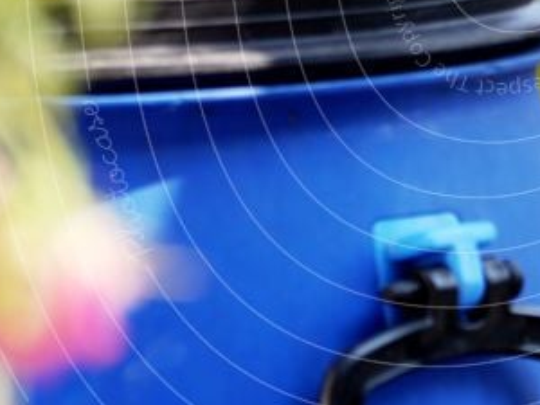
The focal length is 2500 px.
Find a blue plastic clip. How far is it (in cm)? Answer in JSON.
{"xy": [434, 247], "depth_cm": 165.9}
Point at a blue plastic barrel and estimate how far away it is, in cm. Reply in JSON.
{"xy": [335, 193], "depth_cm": 166.9}
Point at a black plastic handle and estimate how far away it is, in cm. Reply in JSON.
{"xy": [459, 344], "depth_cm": 167.0}
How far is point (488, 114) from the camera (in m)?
1.730
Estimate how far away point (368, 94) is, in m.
1.668
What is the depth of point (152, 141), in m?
1.656
